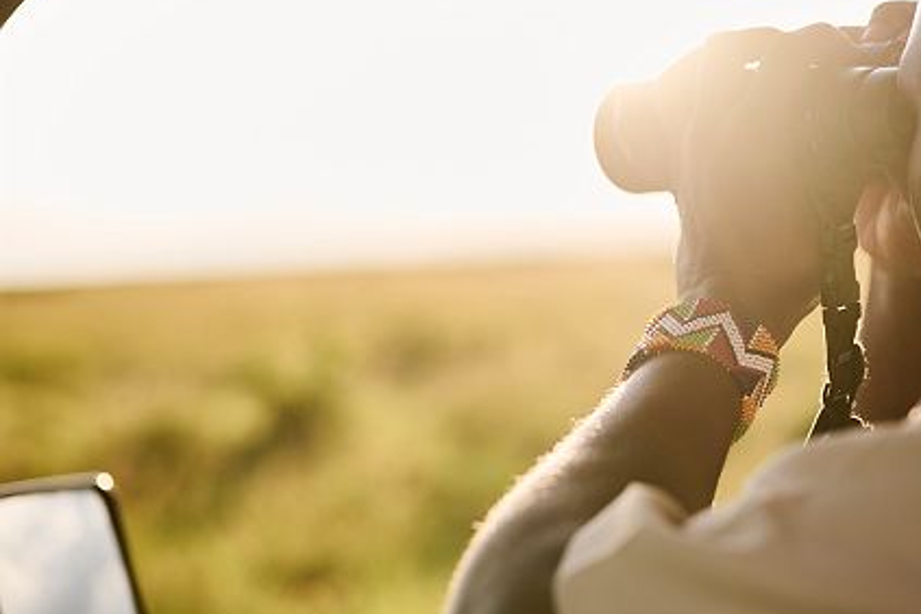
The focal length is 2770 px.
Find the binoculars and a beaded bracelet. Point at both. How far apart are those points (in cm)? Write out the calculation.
Binoculars: at (828, 138), depth: about 126.8 cm
Beaded bracelet: at (715, 347), depth: about 126.1 cm
Gap across the image: about 10.9 cm
Depth gap = 126.8 - 126.1 = 0.7 cm
Total distance = sqrt(gap across the image^2 + depth gap^2) = sqrt(10.9^2 + 0.7^2) = 10.9 cm
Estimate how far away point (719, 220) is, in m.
1.299
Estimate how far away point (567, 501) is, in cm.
114.1
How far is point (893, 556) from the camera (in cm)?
101.8
